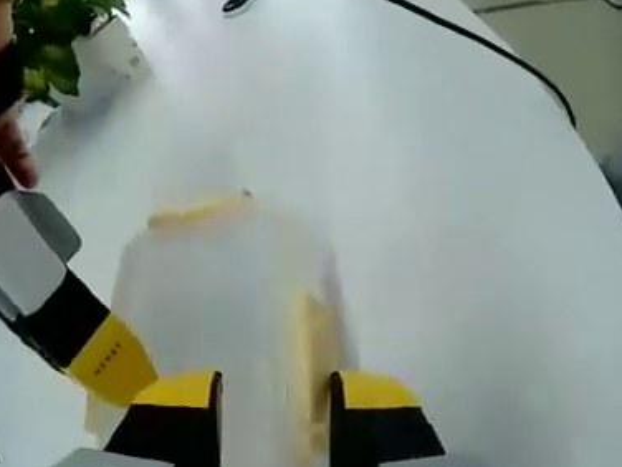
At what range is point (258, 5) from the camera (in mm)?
471

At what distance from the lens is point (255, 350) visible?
0.21 m

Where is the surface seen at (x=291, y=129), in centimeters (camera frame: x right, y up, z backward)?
(-1.6, 8.9, -29.2)

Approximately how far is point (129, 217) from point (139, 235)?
1.33 inches

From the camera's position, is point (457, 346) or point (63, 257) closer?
point (63, 257)

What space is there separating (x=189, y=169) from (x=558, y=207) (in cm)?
30.6

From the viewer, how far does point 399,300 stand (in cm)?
19.3

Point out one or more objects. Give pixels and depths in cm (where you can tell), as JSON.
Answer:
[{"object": "thin black cable", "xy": [416, 4]}, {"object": "white pot", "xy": [103, 65], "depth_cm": 43.0}, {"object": "wide white bench", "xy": [450, 182], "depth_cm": 21.6}]

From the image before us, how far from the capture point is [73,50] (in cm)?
37.6

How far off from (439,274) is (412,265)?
1.7 centimetres

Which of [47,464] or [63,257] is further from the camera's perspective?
[47,464]

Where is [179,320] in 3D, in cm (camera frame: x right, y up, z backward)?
(-9.3, -6.4, -23.5)

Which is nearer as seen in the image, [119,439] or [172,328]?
[119,439]

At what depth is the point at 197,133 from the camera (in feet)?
1.12

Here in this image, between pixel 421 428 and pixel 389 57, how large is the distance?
313mm

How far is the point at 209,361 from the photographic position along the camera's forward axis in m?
0.21

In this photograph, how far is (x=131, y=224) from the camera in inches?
12.03

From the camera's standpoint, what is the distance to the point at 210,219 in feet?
0.89
